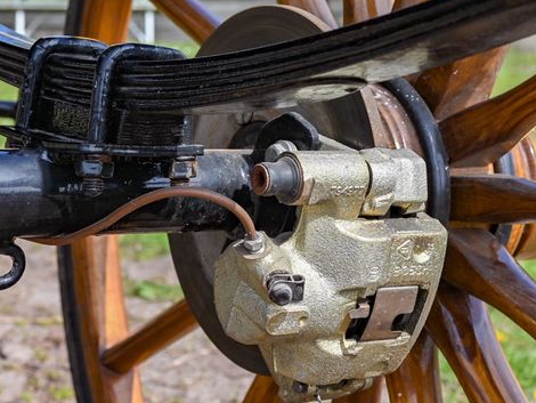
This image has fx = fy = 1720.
<question>From this vantage point, how far off is the brake rotor?</question>
<answer>It's 122.9 centimetres away.</answer>
<question>the depth at point <423, 135>?</question>
<answer>It's 114.5 centimetres away.</answer>
<question>What's the length of the vector from point <333, 180> to the brake rotor @ <243, 133>?</question>
<answer>The distance is about 16.9 centimetres.</answer>
<question>Looking at this photo, what's the depth of point <333, 180>?</question>
<answer>Looks like 106.8 centimetres.</answer>
<question>Using depth, how far is point <253, 299> from point <423, 135>?</question>
<answer>roughly 16.8 centimetres</answer>
<question>What depth would a depth sensor at the camera report for point <278, 263>?</question>
<answer>Estimated at 107.7 centimetres.</answer>
<question>What's the depth to point <253, 299>?</question>
<answer>The camera is 108.5 centimetres from point <253, 299>.</answer>
